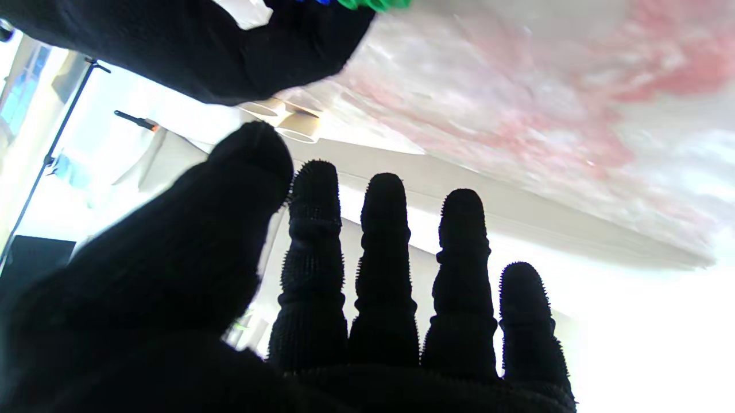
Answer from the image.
How far do you reckon the spot at pixel 323,302 is from the spot at pixel 453,144? In centimeters, please. Format: JSON

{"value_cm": 30.8}

At what distance from the camera does the spot at pixel 591,386 appear? In centimeters, please. Format: JSON

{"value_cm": 34.1}

From the viewpoint of this shot, is the spot at pixel 208,140 under 32 cm away? Format: JSON

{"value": false}

